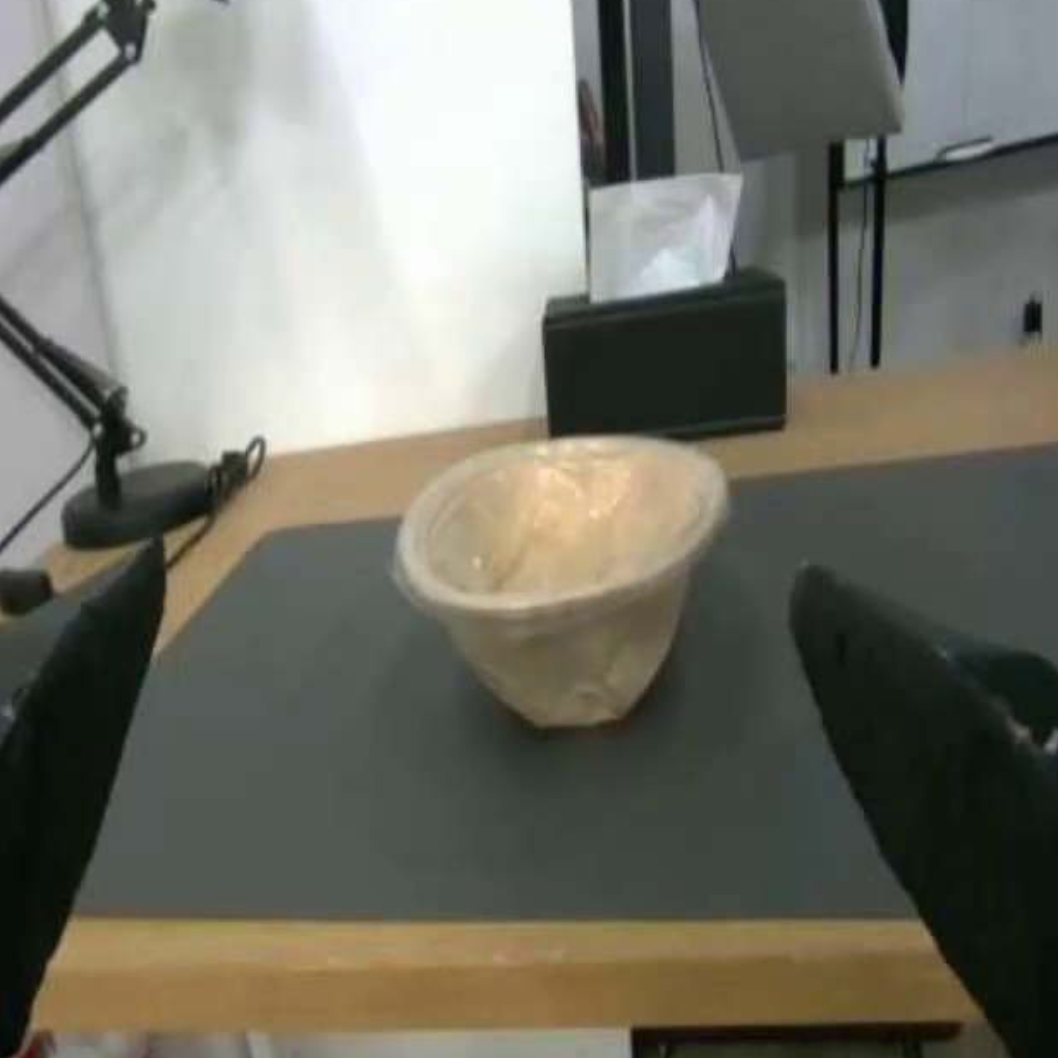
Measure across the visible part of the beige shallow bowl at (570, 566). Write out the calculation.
Actual size ≈ 13.2 cm
Opposite edges: (416, 501), (679, 613)
Size in pixels = √((679 - 416)² + (613 - 501)²) = 286 px
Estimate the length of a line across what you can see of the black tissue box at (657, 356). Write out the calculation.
Actual size ≈ 19.5 cm
Opposite edges: (544, 364), (786, 348)
Size in pixels = √((786 - 544)² + (364 - 348)²) = 243 px
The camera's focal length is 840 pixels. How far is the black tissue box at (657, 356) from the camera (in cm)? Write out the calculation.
Distance from the camera = focal length · actual size / size in pixels = 840 · 19.5 / 243 = 67.4 cm
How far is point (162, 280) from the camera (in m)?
0.916
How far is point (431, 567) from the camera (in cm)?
38.1
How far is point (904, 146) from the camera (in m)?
2.475
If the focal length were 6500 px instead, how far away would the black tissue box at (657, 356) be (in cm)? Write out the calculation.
Distance from the camera = focal length · actual size / size in pixels = 6500 · 19.5 / 243 = 521.6 cm
